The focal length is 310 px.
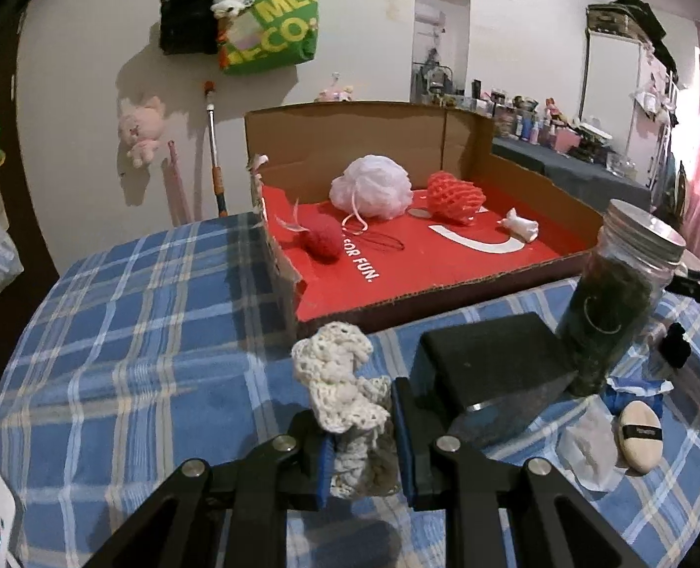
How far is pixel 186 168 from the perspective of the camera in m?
1.016

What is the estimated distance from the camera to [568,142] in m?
1.141

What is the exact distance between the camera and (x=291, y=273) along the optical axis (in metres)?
0.164

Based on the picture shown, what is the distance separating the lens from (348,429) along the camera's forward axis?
0.079 metres

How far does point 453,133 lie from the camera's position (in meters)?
0.410

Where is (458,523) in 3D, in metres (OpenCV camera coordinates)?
(0.022, 0.049, 0.046)

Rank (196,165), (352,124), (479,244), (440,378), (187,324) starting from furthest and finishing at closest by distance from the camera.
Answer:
1. (196,165)
2. (352,124)
3. (479,244)
4. (187,324)
5. (440,378)

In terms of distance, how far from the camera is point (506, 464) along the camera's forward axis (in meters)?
0.065

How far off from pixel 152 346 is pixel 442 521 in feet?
0.741

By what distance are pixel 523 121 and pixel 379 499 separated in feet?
5.276

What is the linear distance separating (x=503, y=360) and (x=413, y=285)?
14.6 centimetres

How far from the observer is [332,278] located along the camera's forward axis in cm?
25.9

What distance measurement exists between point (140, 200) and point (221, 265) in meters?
1.085

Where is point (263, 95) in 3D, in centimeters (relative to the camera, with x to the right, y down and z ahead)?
(-33.2, -72.3, 96.5)

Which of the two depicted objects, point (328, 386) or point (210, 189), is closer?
point (328, 386)

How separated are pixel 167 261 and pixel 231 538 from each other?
325mm

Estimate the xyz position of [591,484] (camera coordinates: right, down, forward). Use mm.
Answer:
(138, 111, 102)

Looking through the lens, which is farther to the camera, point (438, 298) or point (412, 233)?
point (412, 233)

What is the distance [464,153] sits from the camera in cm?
43.6

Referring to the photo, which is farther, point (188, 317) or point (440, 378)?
point (188, 317)

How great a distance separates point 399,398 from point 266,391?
95 millimetres

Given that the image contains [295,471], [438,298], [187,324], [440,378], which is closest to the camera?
[295,471]

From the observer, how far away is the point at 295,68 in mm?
936
